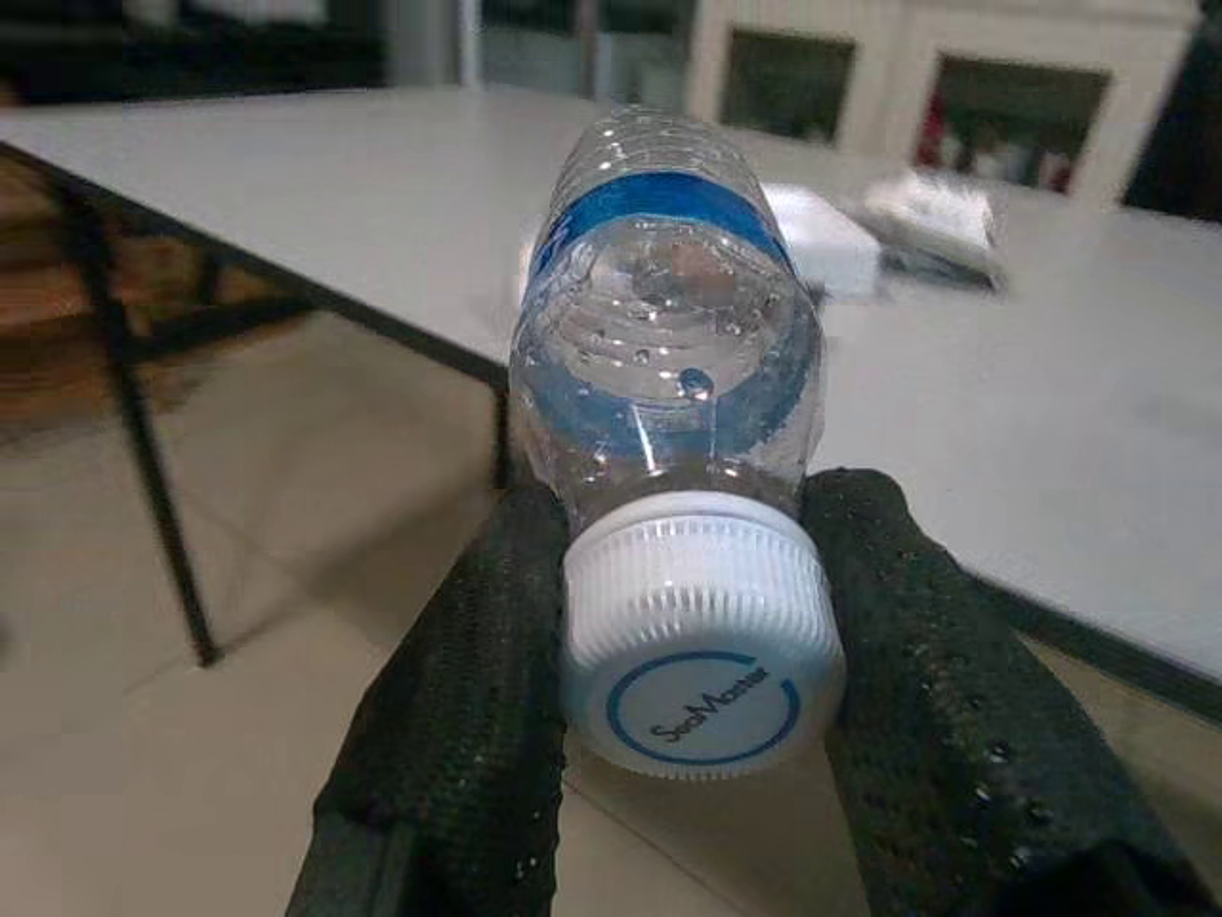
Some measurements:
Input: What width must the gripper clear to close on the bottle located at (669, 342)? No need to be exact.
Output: 0.04 meters.
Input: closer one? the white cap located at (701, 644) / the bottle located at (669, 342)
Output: The white cap.
